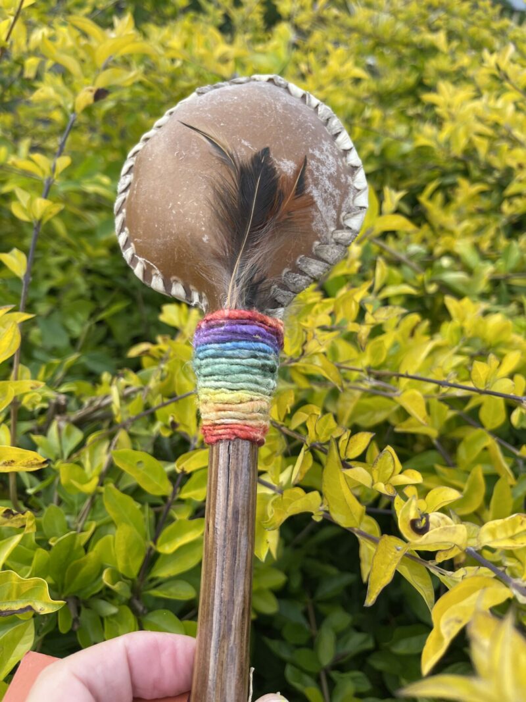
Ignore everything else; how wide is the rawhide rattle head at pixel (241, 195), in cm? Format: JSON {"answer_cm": 9.9}
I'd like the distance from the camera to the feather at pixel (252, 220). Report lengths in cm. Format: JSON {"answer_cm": 31.7}
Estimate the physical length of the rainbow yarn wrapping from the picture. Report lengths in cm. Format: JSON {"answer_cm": 5.4}
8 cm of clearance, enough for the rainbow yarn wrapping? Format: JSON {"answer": true}
